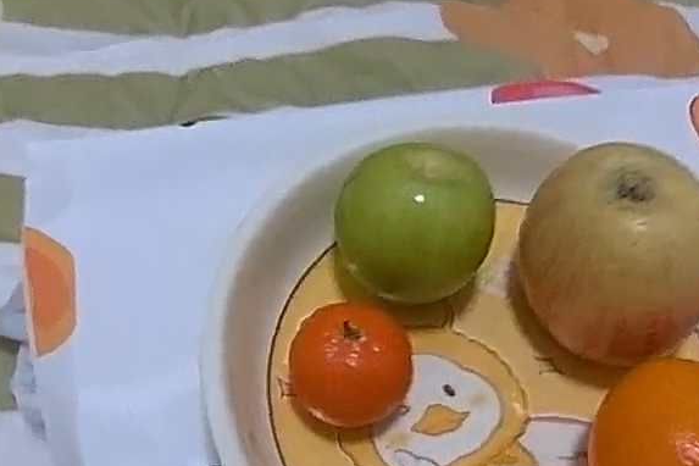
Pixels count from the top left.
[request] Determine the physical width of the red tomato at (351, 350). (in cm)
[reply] 3.6
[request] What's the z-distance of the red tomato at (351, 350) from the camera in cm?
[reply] 20.8
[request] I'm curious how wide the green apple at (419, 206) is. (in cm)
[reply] 5.1
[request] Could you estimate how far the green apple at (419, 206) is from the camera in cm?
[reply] 22.0
